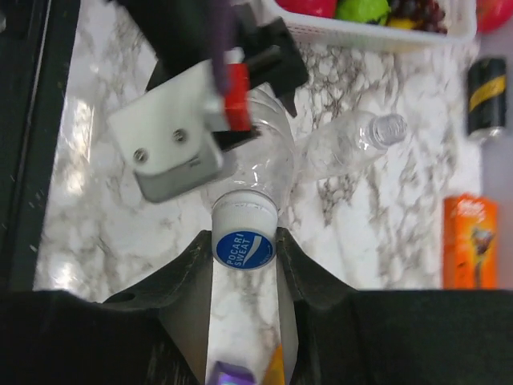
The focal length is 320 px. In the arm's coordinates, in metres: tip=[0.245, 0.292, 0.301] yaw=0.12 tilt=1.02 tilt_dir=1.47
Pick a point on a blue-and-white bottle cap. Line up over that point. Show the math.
Blue-and-white bottle cap: at (244, 216)
Spot straight below the gripper: (183, 232)
Offset right in the picture ≈ -0.004 m
Offset up in the picture ≈ 0.009 m
Picture right, in the arm's axes = (cos(yaw), sin(yaw)) = (cos(0.12), sin(0.12)) = (0.993, 0.120)
Picture up, in the arm's axes = (-sin(yaw), cos(yaw)) = (-0.120, 0.993)
Move = offset right · picture right + offset up · picture up = -0.004 · (0.993, 0.120) + 0.009 · (-0.120, 0.993) = (-0.005, 0.008) m
Goal = tip + move = (0.245, 0.292) + (-0.005, 0.008) = (0.240, 0.300) m
Distance to move = √((-0.005)² + 0.008²) = 0.009 m
Lined up before moving (within 0.02 m)? 0.009 < 0.02, so yes
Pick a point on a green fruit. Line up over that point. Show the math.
Green fruit: at (358, 14)
Spot straight below the gripper: (183, 232)
Offset right in the picture ≈ 0.233 m
Offset up in the picture ≈ 0.306 m
Picture right, in the arm's axes = (cos(yaw), sin(yaw)) = (cos(0.12), sin(0.12)) = (0.993, 0.120)
Picture up, in the arm's axes = (-sin(yaw), cos(yaw)) = (-0.120, 0.993)
Move = offset right · picture right + offset up · picture up = 0.233 · (0.993, 0.120) + 0.306 · (-0.120, 0.993) = (0.195, 0.332) m
Goal = tip + move = (0.245, 0.292) + (0.195, 0.332) = (0.440, 0.624) m
Distance to move = √(0.195² + 0.332²) = 0.385 m
Lined up before moving (within 0.02 m)? 0.385 ≥ 0.02, so no
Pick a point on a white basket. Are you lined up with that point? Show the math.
White basket: at (307, 28)
Spot straight below the gripper: (183, 232)
Offset right in the picture ≈ 0.153 m
Offset up in the picture ≈ 0.272 m
Picture right, in the arm's axes = (cos(yaw), sin(yaw)) = (cos(0.12), sin(0.12)) = (0.993, 0.120)
Picture up, in the arm's axes = (-sin(yaw), cos(yaw)) = (-0.120, 0.993)
Move = offset right · picture right + offset up · picture up = 0.153 · (0.993, 0.120) + 0.272 · (-0.120, 0.993) = (0.119, 0.288) m
Goal = tip + move = (0.245, 0.292) + (0.119, 0.288) = (0.364, 0.580) m
Distance to move = √(0.119² + 0.288²) = 0.312 m
Lined up (within 0.02 m)? 0.312 ≥ 0.02, so no
